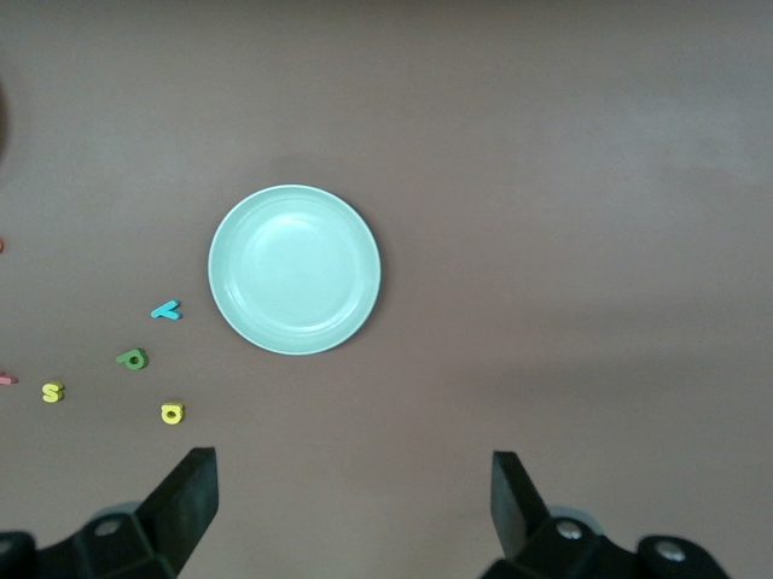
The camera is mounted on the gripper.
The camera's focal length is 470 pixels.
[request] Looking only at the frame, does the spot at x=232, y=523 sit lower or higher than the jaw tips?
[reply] lower
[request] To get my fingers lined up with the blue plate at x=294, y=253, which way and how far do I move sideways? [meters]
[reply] left 0.098 meters
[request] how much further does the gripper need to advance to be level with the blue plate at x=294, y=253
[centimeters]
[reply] 40.0 centimeters
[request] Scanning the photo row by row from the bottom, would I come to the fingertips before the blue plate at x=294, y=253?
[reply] yes
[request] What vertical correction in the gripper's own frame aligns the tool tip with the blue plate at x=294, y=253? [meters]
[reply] up 0.058 meters
